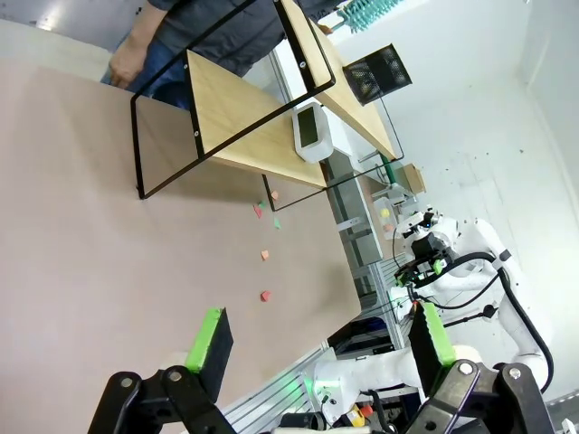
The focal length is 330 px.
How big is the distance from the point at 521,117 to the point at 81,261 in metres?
3.860

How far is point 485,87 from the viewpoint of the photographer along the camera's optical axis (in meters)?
2.978

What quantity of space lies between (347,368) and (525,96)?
11.435ft

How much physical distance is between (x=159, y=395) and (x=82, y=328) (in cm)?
35.6

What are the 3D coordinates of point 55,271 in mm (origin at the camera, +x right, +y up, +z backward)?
(-301, -64, -343)

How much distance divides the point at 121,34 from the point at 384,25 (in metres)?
1.818

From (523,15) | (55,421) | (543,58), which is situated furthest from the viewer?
(543,58)

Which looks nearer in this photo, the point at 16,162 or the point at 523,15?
the point at 16,162

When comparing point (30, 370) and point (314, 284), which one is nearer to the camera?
point (30, 370)

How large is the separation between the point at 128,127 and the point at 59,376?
0.425m

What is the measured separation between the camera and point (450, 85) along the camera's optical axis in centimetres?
294.5

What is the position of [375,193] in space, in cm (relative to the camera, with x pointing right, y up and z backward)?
(61.7, 20.8, -230.1)

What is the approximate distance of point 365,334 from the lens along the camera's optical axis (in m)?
2.637

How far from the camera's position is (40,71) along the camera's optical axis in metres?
0.375

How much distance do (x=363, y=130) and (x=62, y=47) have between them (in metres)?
1.762

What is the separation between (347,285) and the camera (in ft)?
3.600

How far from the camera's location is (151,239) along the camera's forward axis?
50.0 cm

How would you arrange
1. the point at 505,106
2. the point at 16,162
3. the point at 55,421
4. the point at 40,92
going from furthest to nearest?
the point at 505,106, the point at 40,92, the point at 16,162, the point at 55,421

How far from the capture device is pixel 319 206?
1119 millimetres

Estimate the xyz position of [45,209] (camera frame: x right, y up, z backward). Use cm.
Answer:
(-32.7, 1.7, -35.4)

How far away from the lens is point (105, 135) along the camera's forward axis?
47.4 cm

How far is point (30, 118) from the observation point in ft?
1.159

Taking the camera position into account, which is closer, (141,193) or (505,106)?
(141,193)
